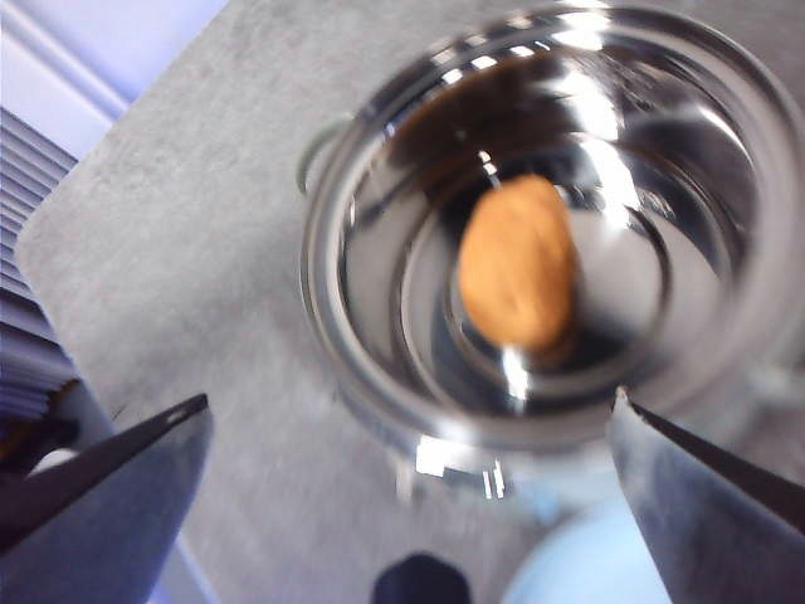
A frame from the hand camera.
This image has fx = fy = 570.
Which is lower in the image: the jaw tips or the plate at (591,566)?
The plate at (591,566).
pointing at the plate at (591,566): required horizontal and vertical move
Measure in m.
0.096 m to the right, 0.171 m down.
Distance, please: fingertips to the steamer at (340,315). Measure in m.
0.164 m.
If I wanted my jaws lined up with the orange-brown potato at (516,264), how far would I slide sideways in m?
0.053 m to the right.
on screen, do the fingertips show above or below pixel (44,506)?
Above.
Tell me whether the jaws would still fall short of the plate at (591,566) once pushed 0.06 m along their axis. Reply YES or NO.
YES.
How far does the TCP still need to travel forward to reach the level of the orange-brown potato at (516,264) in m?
0.156 m.
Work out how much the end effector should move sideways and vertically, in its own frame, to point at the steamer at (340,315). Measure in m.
0.037 m to the left, 0.041 m down.
